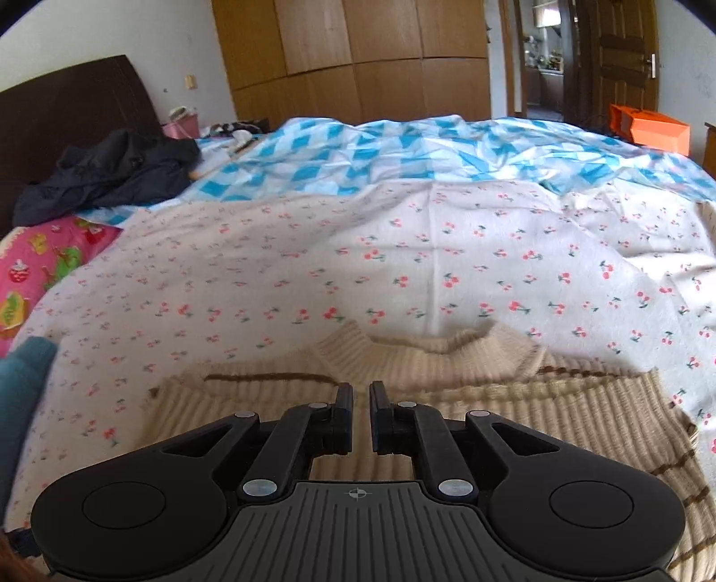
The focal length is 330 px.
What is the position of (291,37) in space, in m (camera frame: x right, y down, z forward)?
(-0.417, -1.698, 1.554)

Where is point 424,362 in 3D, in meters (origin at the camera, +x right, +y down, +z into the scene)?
(0.043, 0.036, 0.218)

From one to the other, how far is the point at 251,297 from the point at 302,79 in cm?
205.6

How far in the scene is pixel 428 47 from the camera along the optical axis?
153.5 cm

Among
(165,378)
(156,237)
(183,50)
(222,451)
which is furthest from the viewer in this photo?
(183,50)

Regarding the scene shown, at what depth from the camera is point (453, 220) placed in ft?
1.11

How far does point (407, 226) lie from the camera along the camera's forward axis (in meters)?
0.35

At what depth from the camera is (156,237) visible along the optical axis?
0.47 m

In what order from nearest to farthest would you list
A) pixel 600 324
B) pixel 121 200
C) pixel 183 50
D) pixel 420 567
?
1. pixel 420 567
2. pixel 600 324
3. pixel 121 200
4. pixel 183 50

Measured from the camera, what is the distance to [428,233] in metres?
0.34

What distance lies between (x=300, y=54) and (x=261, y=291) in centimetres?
207.2

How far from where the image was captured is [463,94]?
172.4 centimetres

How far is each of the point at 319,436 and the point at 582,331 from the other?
23.6cm

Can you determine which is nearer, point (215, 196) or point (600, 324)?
point (600, 324)

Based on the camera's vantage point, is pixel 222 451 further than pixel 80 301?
No

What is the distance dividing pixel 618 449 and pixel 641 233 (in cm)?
32.0

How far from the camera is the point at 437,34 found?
1468 mm

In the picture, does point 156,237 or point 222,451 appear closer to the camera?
point 222,451

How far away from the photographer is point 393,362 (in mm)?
222

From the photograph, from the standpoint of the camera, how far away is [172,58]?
47.28 inches

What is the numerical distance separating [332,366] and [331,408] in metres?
0.13

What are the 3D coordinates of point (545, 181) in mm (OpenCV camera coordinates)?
(313, -213, 468)

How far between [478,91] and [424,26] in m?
0.55
